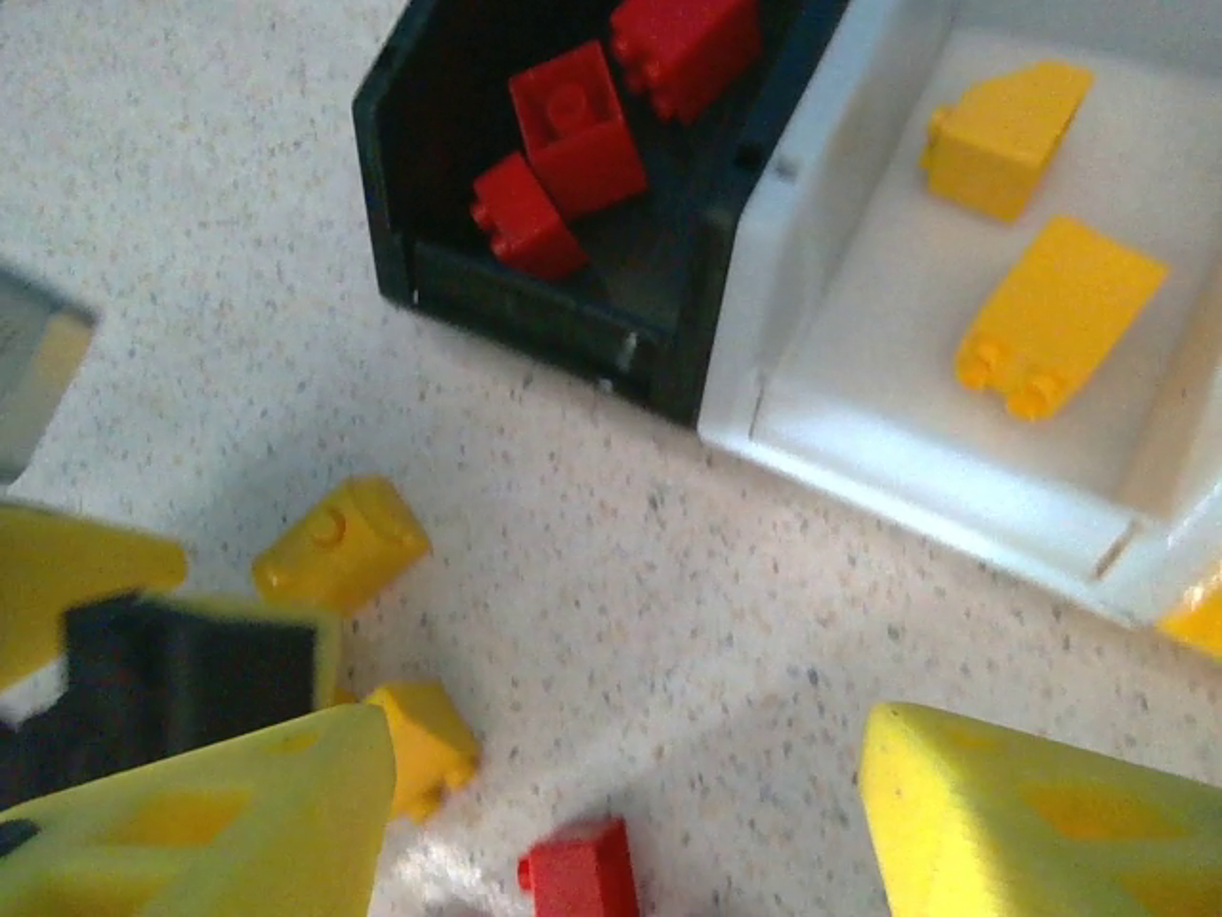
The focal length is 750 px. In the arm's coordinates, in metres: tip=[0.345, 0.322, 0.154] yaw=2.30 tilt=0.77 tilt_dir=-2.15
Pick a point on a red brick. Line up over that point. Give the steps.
Red brick: at (583, 877)
Spot straight below the gripper: (739, 706)
Offset right in the picture ≈ -0.040 m
Offset up in the picture ≈ -0.042 m
Picture right, in the arm's axes = (cos(yaw), sin(yaw)) = (cos(2.30), sin(2.30)) = (-0.666, 0.746)
Picture up, in the arm's axes = (-sin(yaw), cos(yaw)) = (-0.746, -0.666)
Move = offset right × picture right + offset up × picture up = -0.040 × (-0.666, 0.746) + (-0.042) × (-0.746, -0.666) = (0.058, -0.002) m
Target = tip + move = (0.345, 0.322) + (0.058, -0.002) = (0.403, 0.320) m
Distance to move = √(0.058² + (-0.002)²) = 0.058 m
Lined up before moving (within 0.02 m)? 0.058 ≥ 0.02, so no
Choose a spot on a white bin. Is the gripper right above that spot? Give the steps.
White bin: at (898, 480)
Spot straight below the gripper: (739, 706)
Offset right in the picture ≈ 0.047 m
Offset up in the picture ≈ 0.056 m
Picture right, in the arm's axes = (cos(yaw), sin(yaw)) = (cos(2.30), sin(2.30)) = (-0.666, 0.746)
Picture up, in the arm's axes = (-sin(yaw), cos(yaw)) = (-0.746, -0.666)
Move = offset right × picture right + offset up × picture up = 0.047 × (-0.666, 0.746) + 0.056 × (-0.746, -0.666) = (-0.073, -0.002) m
Target = tip + move = (0.345, 0.322) + (-0.073, -0.002) = (0.272, 0.320) m
Distance to move = √((-0.073)² + (-0.002)²) = 0.073 m
Lined up (within 0.02 m)? 0.073 ≥ 0.02, so no
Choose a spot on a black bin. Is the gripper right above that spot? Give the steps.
Black bin: at (545, 316)
Spot straight below the gripper: (739, 706)
Offset right in the picture ≈ -0.048 m
Offset up in the picture ≈ 0.113 m
Picture right, in the arm's axes = (cos(yaw), sin(yaw)) = (cos(2.30), sin(2.30)) = (-0.666, 0.746)
Picture up, in the arm's axes = (-sin(yaw), cos(yaw)) = (-0.746, -0.666)
Move = offset right × picture right + offset up × picture up = -0.048 × (-0.666, 0.746) + 0.113 × (-0.746, -0.666) = (-0.052, -0.111) m
Target = tip + move = (0.345, 0.322) + (-0.052, -0.111) = (0.293, 0.211) m
Distance to move = √((-0.052)² + (-0.111)²) = 0.123 m
Lined up (within 0.02 m)? 0.123 ≥ 0.02, so no
